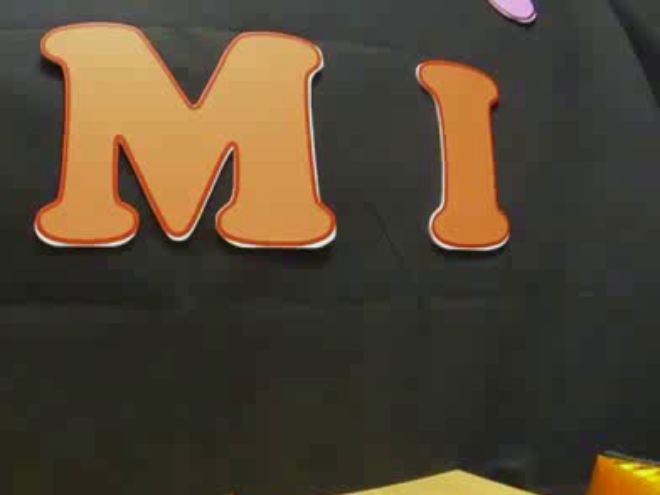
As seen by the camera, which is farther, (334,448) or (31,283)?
(334,448)

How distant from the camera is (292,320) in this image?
1.996 feet

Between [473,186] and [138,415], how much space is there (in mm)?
534

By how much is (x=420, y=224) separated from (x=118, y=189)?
14.81 inches

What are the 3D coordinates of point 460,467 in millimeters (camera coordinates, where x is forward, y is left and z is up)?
(728, -226, -342)

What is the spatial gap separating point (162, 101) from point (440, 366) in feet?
1.673

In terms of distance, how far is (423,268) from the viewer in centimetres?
69.4

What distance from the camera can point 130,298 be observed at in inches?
20.76

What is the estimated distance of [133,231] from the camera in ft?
1.713

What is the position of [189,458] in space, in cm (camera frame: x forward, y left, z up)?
(55.0, 13.9, -26.9)

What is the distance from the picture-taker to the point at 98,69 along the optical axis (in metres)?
0.516

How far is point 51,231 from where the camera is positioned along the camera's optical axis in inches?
18.98

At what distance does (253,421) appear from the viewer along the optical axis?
1.923 ft

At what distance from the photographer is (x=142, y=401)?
1.735ft

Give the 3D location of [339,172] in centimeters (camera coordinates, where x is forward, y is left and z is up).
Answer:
(63.9, -1.4, 9.8)

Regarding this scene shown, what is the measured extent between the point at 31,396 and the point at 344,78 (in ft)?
1.835

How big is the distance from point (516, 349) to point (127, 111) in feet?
2.089

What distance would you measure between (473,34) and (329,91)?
316 millimetres

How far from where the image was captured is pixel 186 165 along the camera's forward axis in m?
0.549
